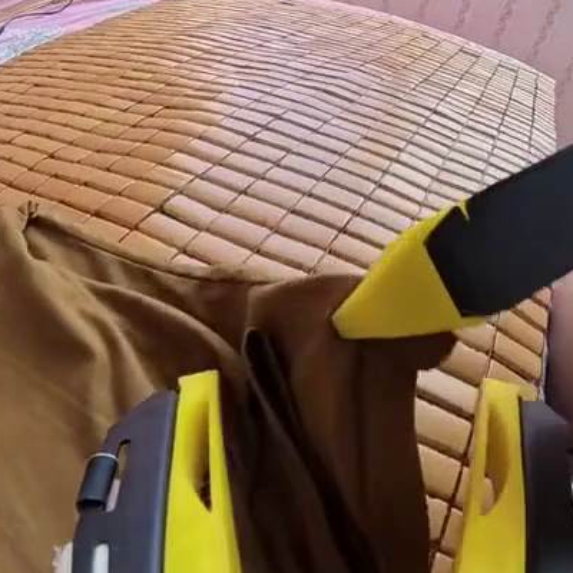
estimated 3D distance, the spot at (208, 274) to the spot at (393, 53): 51 centimeters
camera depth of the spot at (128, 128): 34 centimeters
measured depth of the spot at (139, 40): 52 centimeters
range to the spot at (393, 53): 54 centimeters
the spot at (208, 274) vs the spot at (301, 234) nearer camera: the spot at (208, 274)
